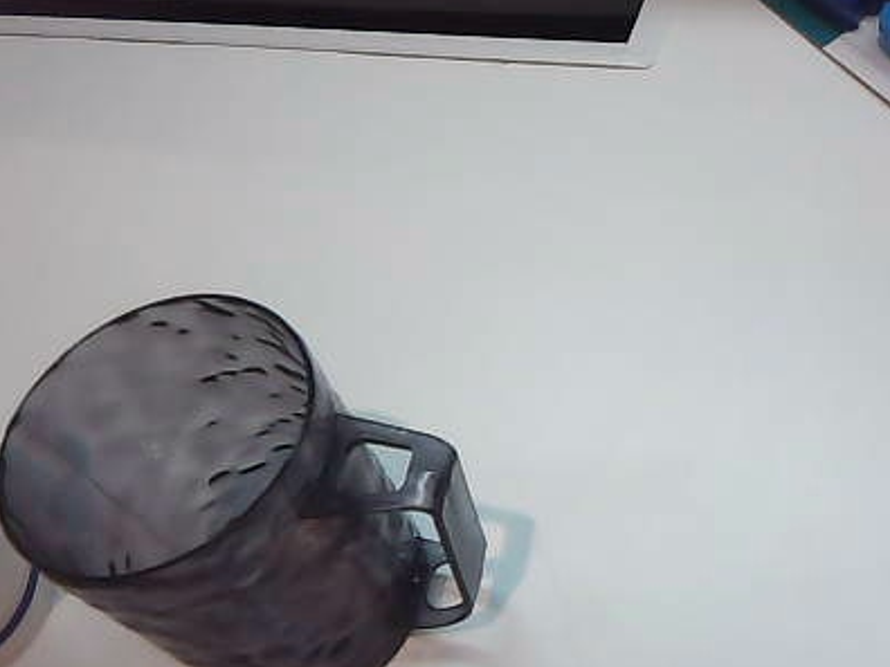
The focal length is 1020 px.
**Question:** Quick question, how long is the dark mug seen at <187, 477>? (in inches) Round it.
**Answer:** 5 in

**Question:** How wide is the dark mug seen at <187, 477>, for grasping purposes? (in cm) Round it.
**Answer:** 7 cm

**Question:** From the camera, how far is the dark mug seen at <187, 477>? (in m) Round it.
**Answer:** 0.30 m

